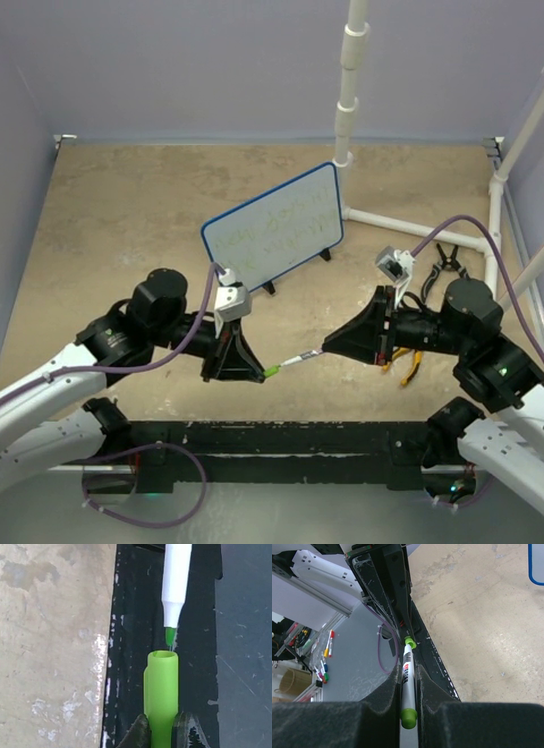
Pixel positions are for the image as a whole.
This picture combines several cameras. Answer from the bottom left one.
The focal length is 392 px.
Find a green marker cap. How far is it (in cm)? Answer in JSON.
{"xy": [162, 697], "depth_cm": 13.9}
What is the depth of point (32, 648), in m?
0.319
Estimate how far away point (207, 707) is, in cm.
37.4
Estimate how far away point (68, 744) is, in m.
0.306
